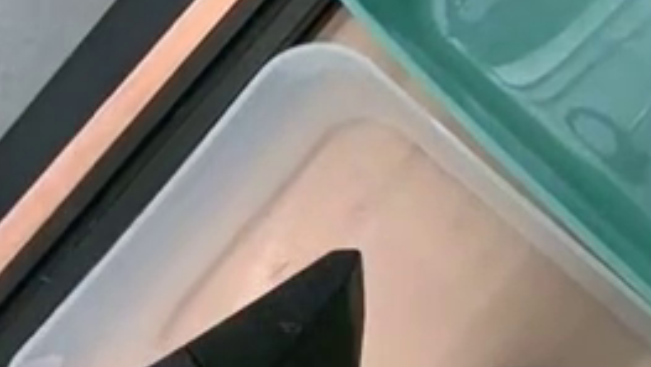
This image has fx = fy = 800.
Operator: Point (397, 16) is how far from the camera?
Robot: 22.3 cm
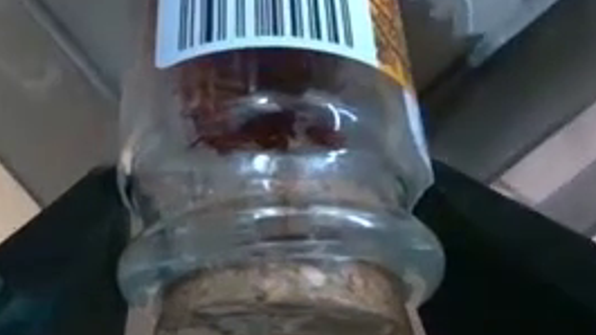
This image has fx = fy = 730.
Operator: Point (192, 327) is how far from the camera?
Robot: 8.3 cm
